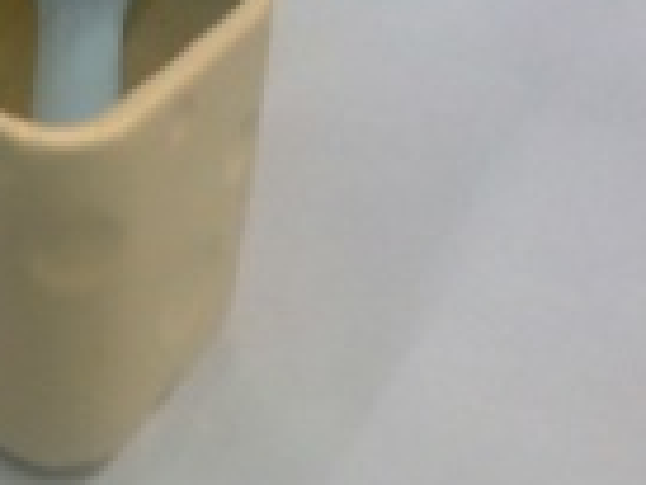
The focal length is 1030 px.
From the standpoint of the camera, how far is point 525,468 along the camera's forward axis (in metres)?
0.283

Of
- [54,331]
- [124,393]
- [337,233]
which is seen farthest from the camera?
[337,233]

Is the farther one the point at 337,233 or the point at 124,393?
the point at 337,233

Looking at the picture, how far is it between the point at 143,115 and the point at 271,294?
133mm

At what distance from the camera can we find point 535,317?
1.056 feet

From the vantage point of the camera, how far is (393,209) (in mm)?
347

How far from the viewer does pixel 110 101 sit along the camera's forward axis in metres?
0.230

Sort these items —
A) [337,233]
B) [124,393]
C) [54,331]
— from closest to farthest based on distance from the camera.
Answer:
[54,331], [124,393], [337,233]

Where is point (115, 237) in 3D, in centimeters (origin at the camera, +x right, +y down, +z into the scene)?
(-4.1, -0.1, 19.6)

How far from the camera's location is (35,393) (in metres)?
0.224

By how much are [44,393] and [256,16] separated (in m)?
0.095

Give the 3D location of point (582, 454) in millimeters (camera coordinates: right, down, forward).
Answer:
(66, 56, 289)

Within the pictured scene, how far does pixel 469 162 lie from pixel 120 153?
0.206m

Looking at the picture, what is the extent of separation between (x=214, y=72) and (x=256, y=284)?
120 mm

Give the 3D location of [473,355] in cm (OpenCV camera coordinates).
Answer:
(4.1, 3.2, 30.8)

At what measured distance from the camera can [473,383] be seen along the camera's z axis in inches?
11.82

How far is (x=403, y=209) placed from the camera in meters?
0.348

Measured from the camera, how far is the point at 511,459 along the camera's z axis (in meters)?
0.284

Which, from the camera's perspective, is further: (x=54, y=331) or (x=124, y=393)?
(x=124, y=393)

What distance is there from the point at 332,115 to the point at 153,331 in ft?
0.538

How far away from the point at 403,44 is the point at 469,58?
2.6 centimetres

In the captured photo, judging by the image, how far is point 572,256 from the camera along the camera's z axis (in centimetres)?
34.4
